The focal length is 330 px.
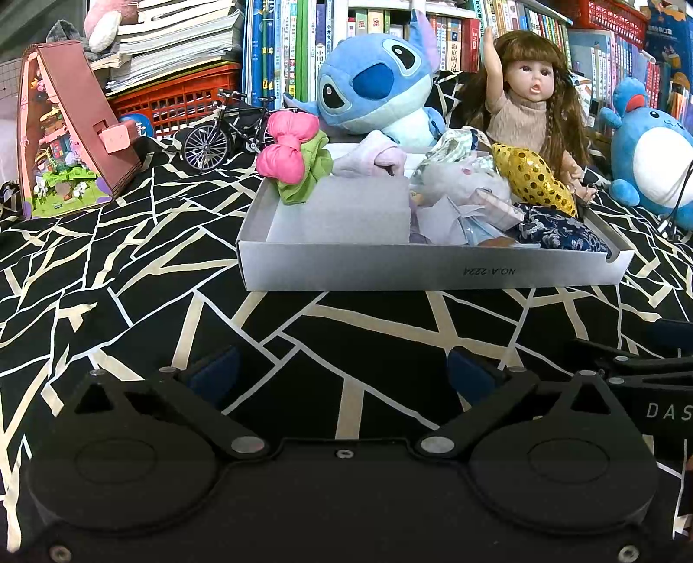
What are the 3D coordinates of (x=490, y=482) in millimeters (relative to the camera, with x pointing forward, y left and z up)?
(44, -26, -36)

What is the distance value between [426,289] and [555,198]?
0.505 ft

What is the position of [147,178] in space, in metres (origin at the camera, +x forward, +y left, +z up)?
(0.382, 0.278, 0.135)

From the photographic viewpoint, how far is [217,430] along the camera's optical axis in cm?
6.1

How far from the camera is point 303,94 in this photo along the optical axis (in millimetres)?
432

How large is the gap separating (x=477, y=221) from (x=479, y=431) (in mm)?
196

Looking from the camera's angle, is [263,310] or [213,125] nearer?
[263,310]

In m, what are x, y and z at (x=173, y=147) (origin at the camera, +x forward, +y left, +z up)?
(0.394, 0.247, 0.183)

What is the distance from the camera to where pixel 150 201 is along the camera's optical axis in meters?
0.315

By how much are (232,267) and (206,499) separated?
18.7 cm

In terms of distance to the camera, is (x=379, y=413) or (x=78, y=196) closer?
(x=379, y=413)

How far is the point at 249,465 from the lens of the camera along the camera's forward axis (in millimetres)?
51

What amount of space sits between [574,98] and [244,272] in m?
0.474

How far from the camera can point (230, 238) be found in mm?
246

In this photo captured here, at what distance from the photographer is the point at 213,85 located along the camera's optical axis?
372 mm

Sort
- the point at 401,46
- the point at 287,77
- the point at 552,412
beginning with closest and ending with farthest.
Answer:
the point at 552,412 < the point at 401,46 < the point at 287,77

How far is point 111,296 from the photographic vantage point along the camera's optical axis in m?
0.186

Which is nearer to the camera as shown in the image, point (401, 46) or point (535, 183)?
point (535, 183)

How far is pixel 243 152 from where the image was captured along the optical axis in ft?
1.408

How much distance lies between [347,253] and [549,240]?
0.467ft

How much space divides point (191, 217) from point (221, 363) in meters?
0.204

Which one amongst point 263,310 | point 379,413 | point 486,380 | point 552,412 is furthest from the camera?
point 263,310

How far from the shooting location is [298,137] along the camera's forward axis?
25.0cm
